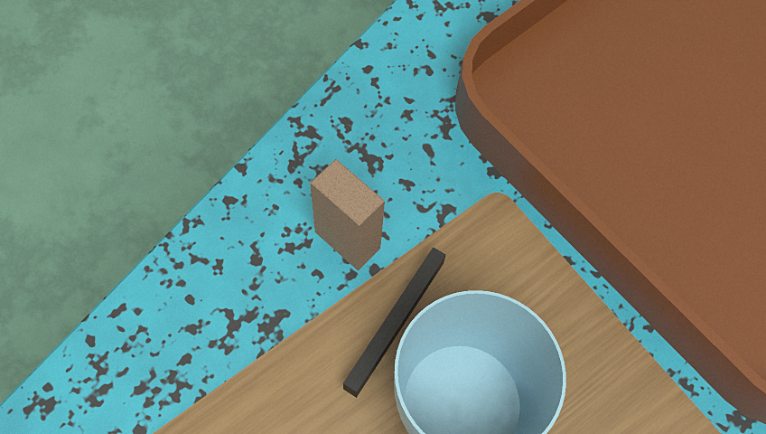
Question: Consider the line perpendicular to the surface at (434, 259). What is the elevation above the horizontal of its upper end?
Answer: 89 degrees

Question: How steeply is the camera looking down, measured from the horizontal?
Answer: 67 degrees

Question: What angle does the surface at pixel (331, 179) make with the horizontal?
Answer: 0 degrees

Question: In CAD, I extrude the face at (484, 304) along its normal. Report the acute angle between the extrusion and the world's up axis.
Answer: 88 degrees

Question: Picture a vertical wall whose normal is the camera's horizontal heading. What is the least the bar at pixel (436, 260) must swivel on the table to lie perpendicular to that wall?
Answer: 28 degrees

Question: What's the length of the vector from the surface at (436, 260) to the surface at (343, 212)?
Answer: 3.1 inches

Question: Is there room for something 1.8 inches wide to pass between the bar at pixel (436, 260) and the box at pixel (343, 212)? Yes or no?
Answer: No

